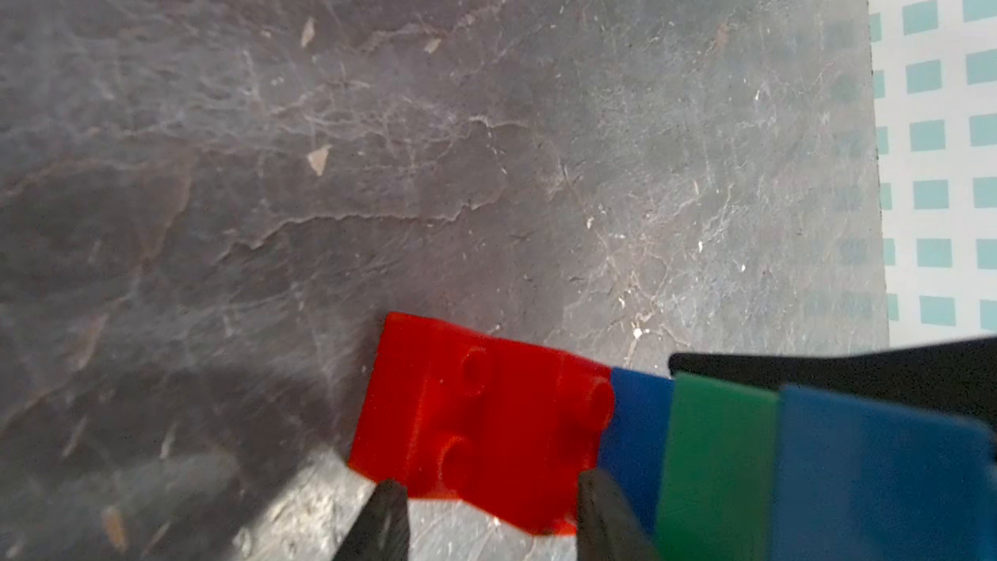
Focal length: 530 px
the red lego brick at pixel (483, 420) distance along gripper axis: 2 centimetres
